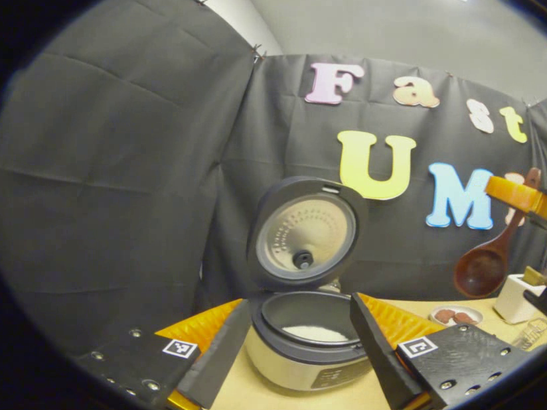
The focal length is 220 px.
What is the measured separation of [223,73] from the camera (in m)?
0.881

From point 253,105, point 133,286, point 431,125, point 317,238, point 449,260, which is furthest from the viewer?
point 253,105

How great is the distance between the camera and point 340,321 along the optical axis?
38.7cm

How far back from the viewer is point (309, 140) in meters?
0.908

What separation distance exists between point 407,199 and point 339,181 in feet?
1.009

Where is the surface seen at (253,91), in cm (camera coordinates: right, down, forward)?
(-12.6, -69.7, 100.6)

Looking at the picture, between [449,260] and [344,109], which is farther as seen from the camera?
[344,109]

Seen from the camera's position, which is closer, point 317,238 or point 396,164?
point 317,238

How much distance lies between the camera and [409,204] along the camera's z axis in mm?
752

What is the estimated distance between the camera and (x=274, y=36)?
2.190m

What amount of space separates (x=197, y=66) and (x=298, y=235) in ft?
3.057

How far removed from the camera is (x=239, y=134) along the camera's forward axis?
971 mm

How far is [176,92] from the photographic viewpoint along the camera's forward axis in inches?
26.52

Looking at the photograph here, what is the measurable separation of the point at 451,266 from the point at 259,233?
2.913 feet

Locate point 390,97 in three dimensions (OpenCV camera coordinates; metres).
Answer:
(0.579, -0.621, 0.828)

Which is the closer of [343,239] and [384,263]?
[343,239]

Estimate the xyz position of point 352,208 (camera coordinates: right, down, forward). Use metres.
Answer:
(0.154, 0.009, 0.395)

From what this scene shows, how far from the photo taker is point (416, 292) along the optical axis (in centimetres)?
70.2

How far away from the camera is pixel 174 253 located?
721 mm

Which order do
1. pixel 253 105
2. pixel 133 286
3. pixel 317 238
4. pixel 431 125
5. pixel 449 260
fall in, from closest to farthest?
pixel 317 238
pixel 133 286
pixel 449 260
pixel 431 125
pixel 253 105

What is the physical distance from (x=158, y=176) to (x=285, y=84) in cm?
85.8

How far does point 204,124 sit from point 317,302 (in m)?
0.869

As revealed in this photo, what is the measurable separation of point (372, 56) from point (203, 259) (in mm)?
3162
